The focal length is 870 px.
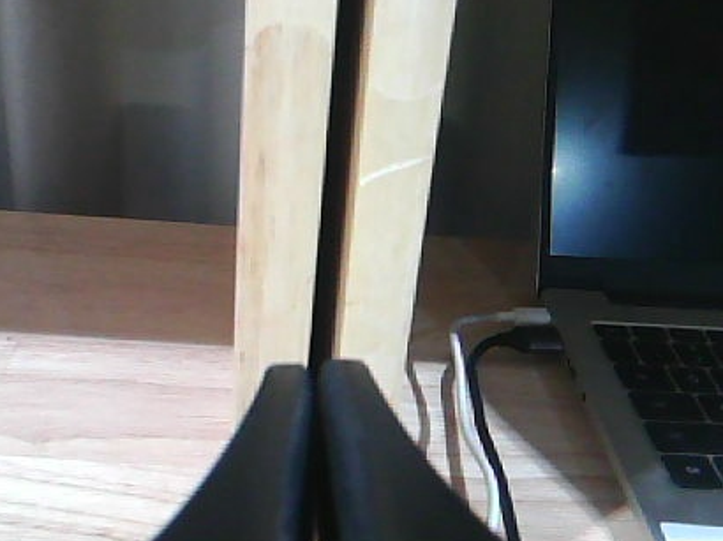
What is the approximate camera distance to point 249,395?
17.2 centimetres

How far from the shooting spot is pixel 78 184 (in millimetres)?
552

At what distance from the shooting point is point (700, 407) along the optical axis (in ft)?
1.248

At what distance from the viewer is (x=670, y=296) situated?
0.453m

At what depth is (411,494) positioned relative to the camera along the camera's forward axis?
0.282ft

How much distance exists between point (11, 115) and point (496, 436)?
35.4cm

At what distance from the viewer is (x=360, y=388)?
0.108m

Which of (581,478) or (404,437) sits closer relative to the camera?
(404,437)

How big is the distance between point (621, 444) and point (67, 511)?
0.684 ft

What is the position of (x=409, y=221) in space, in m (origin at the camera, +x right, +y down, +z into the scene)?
(0.009, -0.010, 0.172)

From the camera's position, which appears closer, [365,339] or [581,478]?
[365,339]

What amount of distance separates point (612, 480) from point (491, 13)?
28.9 centimetres

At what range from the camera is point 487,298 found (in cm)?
46.4

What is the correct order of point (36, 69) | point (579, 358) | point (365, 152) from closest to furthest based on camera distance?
point (365, 152), point (579, 358), point (36, 69)

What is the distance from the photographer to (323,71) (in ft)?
0.549

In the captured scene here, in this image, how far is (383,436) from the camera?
9.7 centimetres

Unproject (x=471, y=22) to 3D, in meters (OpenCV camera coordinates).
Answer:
(0.066, -0.149, 0.518)

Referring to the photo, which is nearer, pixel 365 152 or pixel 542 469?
pixel 365 152

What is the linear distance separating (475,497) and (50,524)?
152 mm

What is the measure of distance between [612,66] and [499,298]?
0.430ft

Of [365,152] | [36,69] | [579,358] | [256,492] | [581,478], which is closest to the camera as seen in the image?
[256,492]

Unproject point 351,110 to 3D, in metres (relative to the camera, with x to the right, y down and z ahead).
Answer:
(-0.002, -0.032, 0.173)

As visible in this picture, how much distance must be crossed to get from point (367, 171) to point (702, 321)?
1.065 ft
